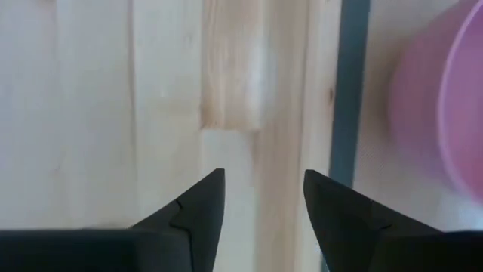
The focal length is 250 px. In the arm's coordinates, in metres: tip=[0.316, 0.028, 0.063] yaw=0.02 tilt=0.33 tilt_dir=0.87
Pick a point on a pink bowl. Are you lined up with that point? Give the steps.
Pink bowl: pixel (419, 84)
Spot straight below the gripper: (233, 150)
Error right in the image ≈ 0.095 m
Error up in the image ≈ 0.045 m
Image right, in the arm's axes = (cos(yaw), sin(yaw)) = (cos(0.02), sin(0.02)) = (1.000, 0.020)
Image up, in the arm's axes = (-sin(yaw), cos(yaw)) = (-0.020, 1.000)
Move = error right × image right + error up × image up = 0.095 × (1.000, 0.020) + 0.045 × (-0.020, 1.000) = (0.094, 0.047) m
Target = tip + move = (0.316, 0.028) + (0.094, 0.047) = (0.410, 0.075) m
Distance to move = √(0.094² + 0.047²) = 0.105 m
Lined up (within 0.02 m)? 0.105 ≥ 0.02, so no
